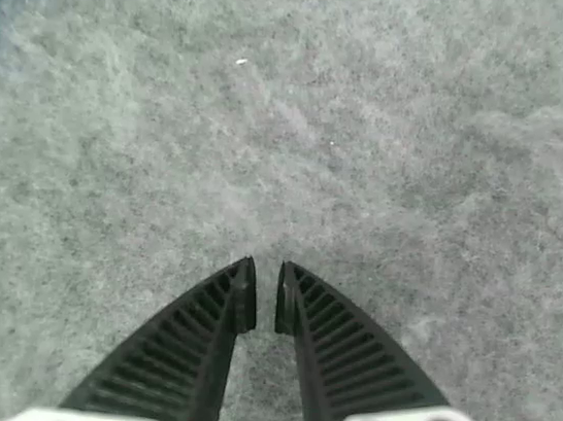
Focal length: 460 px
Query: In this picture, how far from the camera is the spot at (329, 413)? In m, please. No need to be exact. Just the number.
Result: 0.08
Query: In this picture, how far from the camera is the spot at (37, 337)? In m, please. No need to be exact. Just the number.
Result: 0.13
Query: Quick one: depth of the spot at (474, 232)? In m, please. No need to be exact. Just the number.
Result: 0.15
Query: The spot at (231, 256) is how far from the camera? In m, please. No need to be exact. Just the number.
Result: 0.14
